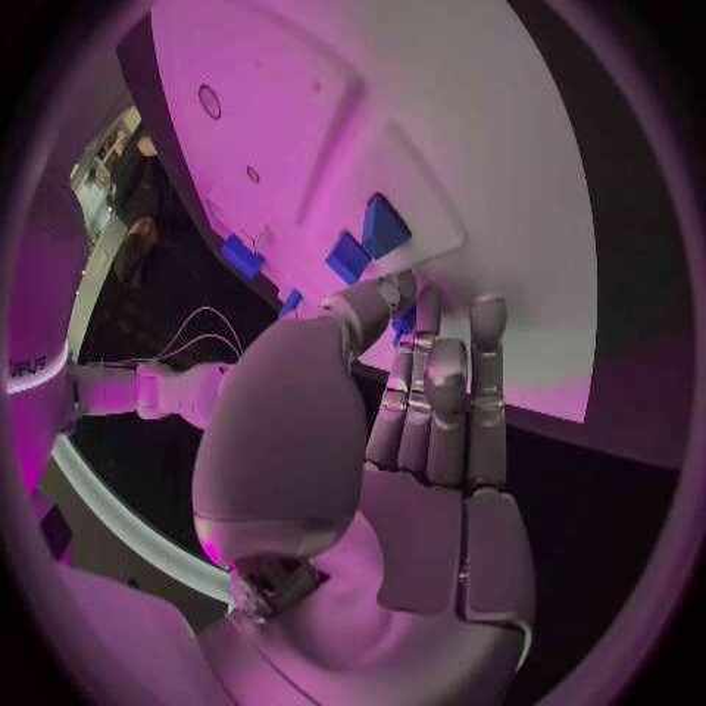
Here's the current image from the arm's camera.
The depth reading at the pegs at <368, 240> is 8.0cm.
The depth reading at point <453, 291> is 10.7cm.
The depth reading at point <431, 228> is 7.8cm.
